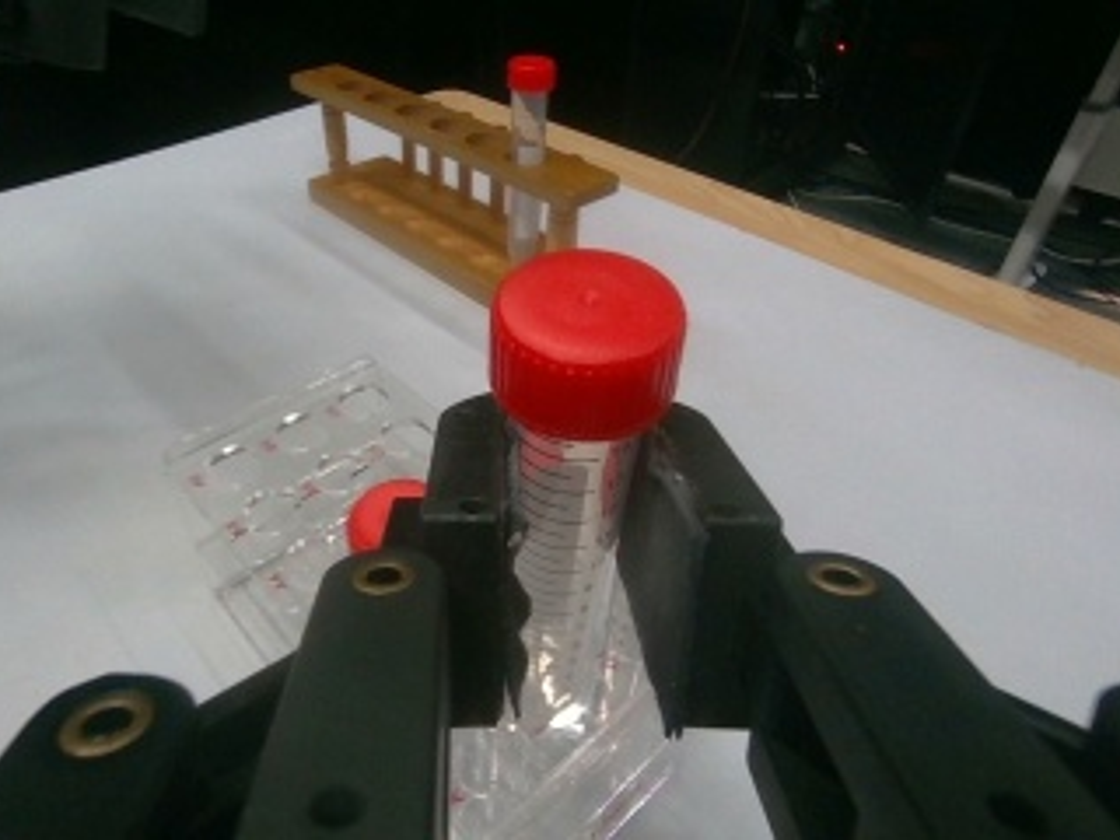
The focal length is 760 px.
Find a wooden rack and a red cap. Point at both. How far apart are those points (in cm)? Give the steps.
Wooden rack: at (428, 208), depth ≈ 49.1 cm
Red cap: at (589, 306), depth ≈ 7.1 cm
Offset in the image plane ≈ 13.6 cm
Depth offset = 49.1 - 7.1 = 42.0 cm
Straight-line distance = sqrt(offset in the image plane^2 + depth offset^2) = sqrt(13.6^2 + 42.0^2) = 44.1 cm
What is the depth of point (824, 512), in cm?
31.3
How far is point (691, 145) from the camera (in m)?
1.650
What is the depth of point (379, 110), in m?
0.431
